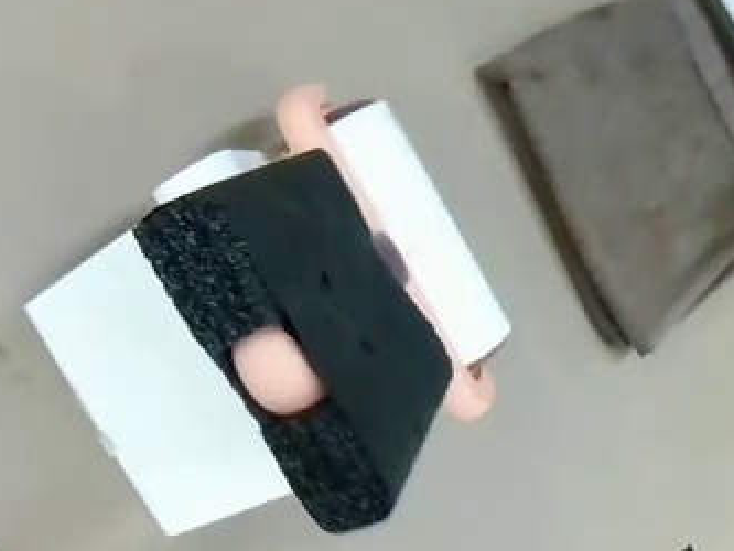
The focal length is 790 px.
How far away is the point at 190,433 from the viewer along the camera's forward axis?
25.9cm

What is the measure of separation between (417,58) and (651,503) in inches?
9.94

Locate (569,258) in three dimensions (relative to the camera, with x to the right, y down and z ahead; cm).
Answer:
(9.9, -0.9, 38.3)

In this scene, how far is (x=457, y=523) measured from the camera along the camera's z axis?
0.34 m

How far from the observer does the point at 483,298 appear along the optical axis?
294 mm

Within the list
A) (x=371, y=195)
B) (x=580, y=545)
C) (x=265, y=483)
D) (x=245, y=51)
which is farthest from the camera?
(x=580, y=545)

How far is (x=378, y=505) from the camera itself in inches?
6.33

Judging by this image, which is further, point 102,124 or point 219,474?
point 102,124

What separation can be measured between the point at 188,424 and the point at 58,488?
0.06m

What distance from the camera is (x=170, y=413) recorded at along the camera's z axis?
0.26 metres

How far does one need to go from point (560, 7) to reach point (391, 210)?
20.2cm

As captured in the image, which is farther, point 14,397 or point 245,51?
point 245,51

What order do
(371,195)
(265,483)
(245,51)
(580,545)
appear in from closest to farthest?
1. (265,483)
2. (371,195)
3. (245,51)
4. (580,545)

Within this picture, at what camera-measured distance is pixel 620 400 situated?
0.38m

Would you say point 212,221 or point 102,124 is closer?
point 212,221

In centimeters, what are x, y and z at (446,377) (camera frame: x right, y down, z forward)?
(2.3, 2.9, 22.5)

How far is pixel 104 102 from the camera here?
0.30m

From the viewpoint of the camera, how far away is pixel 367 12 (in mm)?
356

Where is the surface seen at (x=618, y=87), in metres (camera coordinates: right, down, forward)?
(0.134, -0.104, 0.410)

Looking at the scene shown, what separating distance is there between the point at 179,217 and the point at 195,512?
15.4 cm

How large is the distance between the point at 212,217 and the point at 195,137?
169 mm

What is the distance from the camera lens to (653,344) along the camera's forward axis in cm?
37.5

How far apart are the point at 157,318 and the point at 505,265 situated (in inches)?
6.93
